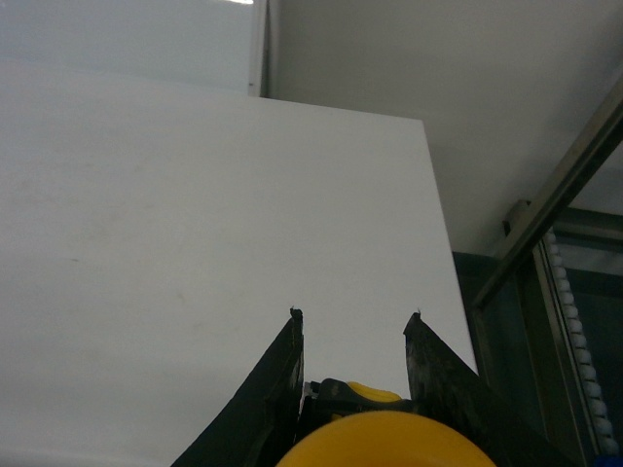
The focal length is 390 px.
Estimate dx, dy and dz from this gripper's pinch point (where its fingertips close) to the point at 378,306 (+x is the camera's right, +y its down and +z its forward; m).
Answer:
(0.044, 0.035, 0.256)

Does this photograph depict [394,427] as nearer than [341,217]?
Yes

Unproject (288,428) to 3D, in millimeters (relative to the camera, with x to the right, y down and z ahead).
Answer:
(-6, 37, 79)

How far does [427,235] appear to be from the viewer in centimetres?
42.8

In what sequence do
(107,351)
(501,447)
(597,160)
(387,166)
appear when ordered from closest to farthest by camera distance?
1. (501,447)
2. (107,351)
3. (387,166)
4. (597,160)

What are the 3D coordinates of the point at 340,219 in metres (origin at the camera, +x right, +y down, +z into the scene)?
(0.022, -0.027, 0.426)

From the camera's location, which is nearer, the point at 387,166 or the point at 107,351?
the point at 107,351

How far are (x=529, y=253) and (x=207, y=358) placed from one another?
3.022ft

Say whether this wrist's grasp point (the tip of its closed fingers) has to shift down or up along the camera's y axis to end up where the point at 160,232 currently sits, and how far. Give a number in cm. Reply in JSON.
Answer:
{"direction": "up", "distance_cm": 3.5}

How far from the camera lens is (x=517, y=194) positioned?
1.088m

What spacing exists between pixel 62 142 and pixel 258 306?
12.76 inches

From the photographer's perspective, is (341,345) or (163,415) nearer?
(163,415)

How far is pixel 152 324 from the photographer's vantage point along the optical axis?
0.315 m

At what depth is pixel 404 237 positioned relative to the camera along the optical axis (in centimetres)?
42.1

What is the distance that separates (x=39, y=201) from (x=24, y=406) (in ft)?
0.689

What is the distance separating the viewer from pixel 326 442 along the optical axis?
0.061 meters

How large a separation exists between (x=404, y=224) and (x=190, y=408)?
28.1 centimetres

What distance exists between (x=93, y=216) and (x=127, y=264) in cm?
7.4

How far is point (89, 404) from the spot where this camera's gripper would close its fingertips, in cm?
25.7

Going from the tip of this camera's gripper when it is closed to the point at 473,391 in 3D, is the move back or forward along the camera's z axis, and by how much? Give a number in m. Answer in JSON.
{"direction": "back", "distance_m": 0.028}

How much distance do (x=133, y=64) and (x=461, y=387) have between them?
2.156 feet

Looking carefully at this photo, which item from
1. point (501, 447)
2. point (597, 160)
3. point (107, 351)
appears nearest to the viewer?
point (501, 447)

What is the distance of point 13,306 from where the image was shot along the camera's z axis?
31.1 cm

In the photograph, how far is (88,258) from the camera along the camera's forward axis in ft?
1.145

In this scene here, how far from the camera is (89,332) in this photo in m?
0.305

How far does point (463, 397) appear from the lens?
0.234ft

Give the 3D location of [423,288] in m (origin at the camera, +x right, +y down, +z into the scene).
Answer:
(0.100, 0.043, 0.379)
